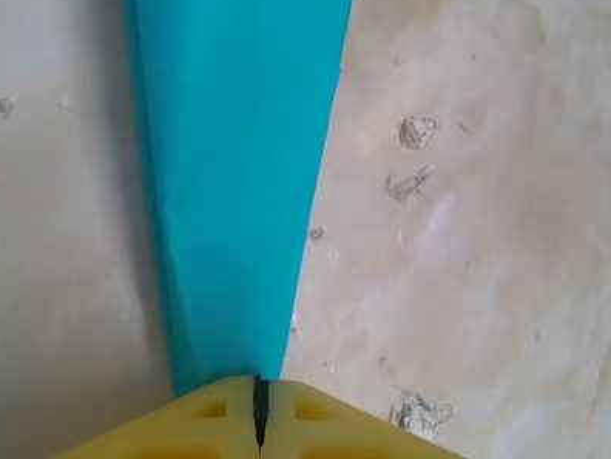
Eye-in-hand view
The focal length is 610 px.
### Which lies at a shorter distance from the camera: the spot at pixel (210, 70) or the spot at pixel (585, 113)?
spot at pixel (210, 70)

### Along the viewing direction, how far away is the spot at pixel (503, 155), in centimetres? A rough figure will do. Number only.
14

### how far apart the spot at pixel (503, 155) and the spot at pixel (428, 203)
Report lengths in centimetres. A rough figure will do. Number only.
3

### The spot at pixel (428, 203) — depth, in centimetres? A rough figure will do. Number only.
12

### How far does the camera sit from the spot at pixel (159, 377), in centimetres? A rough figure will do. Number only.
9

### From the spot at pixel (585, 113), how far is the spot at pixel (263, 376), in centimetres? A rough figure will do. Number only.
11

